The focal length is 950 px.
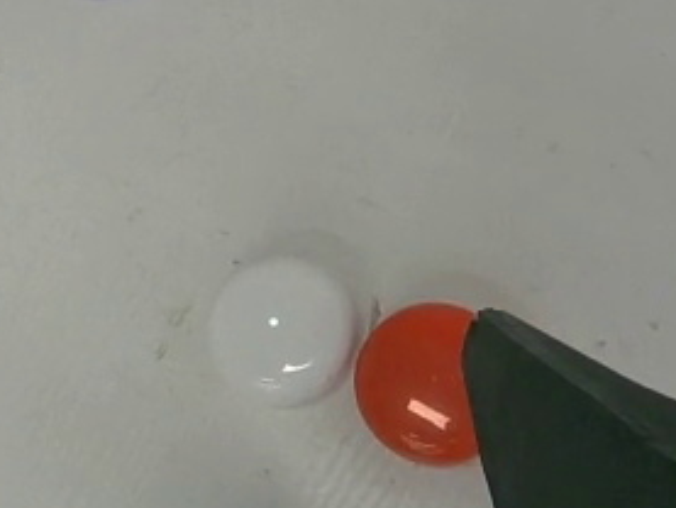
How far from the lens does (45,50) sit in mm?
366

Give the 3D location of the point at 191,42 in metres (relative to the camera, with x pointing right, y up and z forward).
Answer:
(-0.057, 0.081, 0.359)

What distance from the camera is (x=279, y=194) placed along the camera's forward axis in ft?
1.105

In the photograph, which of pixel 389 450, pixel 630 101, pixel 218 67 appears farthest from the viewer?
pixel 218 67

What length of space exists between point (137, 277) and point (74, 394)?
0.047 metres

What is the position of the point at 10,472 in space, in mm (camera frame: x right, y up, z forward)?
(-114, -76, 320)

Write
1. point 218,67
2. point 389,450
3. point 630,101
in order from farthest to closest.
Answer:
1. point 218,67
2. point 630,101
3. point 389,450

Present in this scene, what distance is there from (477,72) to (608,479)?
9.95 inches

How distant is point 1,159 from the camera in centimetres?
35.5

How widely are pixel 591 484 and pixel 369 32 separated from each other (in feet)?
0.868

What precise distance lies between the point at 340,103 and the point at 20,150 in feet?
0.408

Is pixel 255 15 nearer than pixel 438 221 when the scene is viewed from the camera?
No

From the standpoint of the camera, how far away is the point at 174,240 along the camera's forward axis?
337 millimetres

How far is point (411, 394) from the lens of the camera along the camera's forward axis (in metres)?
0.293

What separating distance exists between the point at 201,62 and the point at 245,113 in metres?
0.029

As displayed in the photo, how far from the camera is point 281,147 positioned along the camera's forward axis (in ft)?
1.122

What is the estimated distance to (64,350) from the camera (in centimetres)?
33.0

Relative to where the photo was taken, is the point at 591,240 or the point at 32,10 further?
the point at 32,10

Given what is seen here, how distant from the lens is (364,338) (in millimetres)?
319

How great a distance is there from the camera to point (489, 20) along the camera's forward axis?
13.62 inches

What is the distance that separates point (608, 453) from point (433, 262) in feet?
0.721

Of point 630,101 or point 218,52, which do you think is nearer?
point 630,101

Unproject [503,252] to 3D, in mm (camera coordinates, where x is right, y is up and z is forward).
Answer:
(53, 1, 322)
